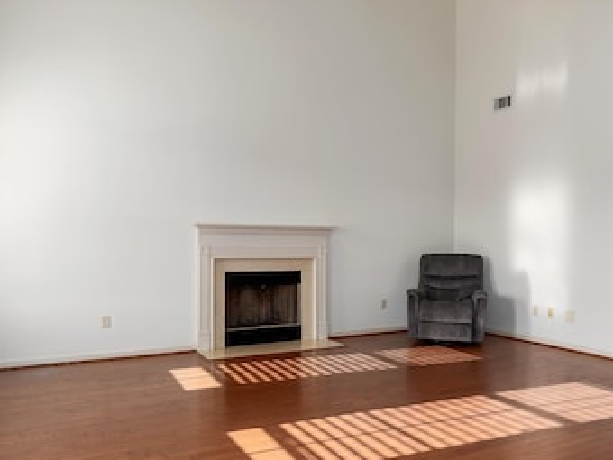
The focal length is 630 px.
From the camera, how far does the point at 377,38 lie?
7141 mm

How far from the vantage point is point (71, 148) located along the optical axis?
582 centimetres

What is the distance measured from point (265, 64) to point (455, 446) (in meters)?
4.40

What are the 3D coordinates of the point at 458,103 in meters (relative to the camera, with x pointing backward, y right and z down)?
(-7.59, 1.90, -1.57)

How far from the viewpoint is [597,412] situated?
415 cm

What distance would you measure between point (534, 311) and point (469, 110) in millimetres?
2517

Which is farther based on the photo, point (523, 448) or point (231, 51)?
point (231, 51)

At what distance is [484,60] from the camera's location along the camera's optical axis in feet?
23.5

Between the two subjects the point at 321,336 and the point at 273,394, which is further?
the point at 321,336

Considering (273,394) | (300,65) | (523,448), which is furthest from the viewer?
(300,65)

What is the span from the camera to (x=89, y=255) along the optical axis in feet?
19.3

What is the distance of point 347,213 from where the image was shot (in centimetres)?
703

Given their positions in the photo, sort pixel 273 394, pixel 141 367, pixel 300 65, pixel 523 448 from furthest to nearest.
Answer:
pixel 300 65, pixel 141 367, pixel 273 394, pixel 523 448

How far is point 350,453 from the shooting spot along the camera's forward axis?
355 centimetres

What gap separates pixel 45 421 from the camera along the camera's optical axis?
4.28 metres

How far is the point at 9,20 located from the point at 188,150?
1.84 metres

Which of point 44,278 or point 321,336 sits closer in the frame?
point 44,278

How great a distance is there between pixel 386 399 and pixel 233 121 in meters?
3.25

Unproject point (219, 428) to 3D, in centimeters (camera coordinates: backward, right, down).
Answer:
(-404, -52, 122)

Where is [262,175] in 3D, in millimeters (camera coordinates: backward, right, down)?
(-6592, -442, -569)

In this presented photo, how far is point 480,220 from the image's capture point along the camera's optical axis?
727 cm

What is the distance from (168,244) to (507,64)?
13.6 ft

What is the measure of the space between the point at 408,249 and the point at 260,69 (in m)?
2.68
